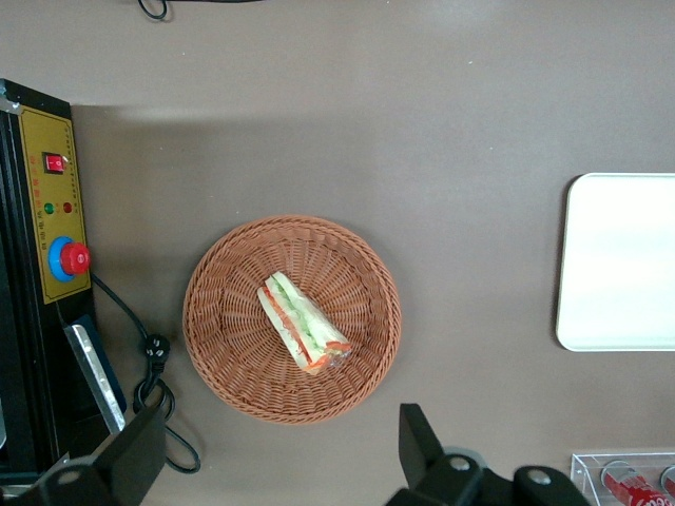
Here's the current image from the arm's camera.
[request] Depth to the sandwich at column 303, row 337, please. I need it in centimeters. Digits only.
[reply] 50.1
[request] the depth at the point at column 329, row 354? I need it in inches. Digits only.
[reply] 19.3
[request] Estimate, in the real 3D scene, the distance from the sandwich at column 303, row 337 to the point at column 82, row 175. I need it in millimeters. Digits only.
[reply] 387
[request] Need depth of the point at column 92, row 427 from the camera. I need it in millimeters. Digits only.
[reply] 551
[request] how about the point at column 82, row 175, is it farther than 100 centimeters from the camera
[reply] no
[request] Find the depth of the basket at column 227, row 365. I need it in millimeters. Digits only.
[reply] 584
